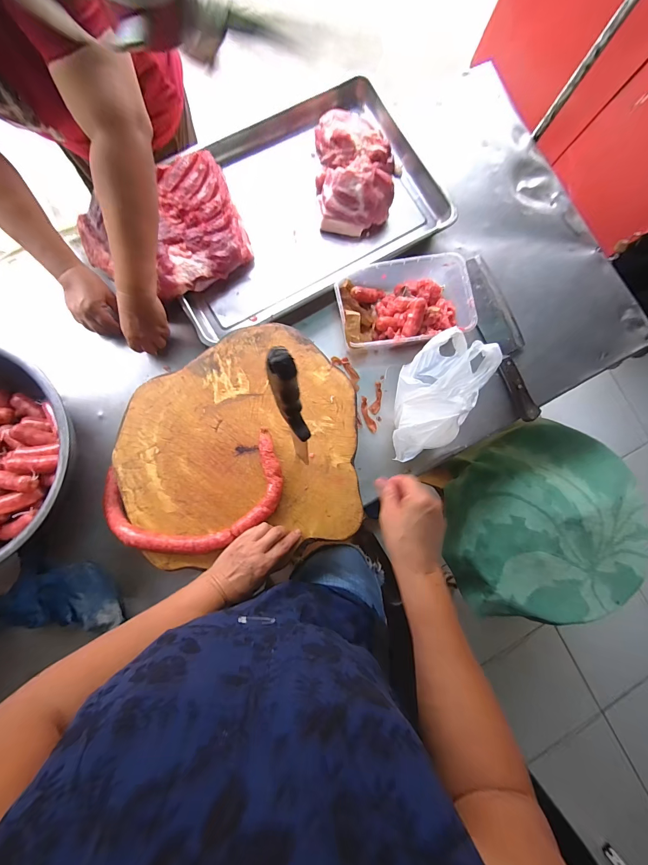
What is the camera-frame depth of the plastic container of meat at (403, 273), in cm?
65.0
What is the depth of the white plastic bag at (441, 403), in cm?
52.4
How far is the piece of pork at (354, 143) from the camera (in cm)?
69.3
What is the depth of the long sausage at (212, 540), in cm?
54.0
